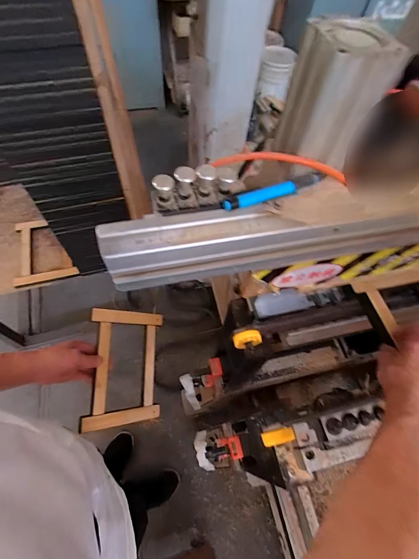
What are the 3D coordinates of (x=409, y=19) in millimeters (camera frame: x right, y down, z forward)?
(627, -814, 899)

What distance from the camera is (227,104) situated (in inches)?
29.86

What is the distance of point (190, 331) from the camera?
1.598m

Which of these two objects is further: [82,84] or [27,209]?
[27,209]

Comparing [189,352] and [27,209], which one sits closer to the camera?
[27,209]

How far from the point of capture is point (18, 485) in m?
0.247

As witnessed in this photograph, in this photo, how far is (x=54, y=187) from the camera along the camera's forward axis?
606 mm

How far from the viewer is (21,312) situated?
1.532 metres

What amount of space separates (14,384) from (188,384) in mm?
597

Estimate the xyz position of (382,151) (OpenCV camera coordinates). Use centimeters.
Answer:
(18.1, -13.4, 30.0)

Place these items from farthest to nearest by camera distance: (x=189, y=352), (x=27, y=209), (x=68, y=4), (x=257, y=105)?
(x=189, y=352), (x=27, y=209), (x=257, y=105), (x=68, y=4)

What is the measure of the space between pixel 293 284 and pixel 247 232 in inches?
6.40

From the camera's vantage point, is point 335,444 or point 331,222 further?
point 335,444

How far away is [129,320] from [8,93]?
69.1 centimetres

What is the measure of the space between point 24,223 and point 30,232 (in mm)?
49

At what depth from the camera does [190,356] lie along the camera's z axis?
149.3 cm

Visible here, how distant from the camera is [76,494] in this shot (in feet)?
1.092

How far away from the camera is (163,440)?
1.344m

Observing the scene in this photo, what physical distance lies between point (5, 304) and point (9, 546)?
63.52 inches

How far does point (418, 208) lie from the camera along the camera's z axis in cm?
33.2

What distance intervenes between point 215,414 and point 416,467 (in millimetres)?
1152

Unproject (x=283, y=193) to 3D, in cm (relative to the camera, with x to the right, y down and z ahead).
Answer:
(7.8, -9.2, 30.5)

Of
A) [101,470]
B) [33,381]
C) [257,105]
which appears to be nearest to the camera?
[101,470]
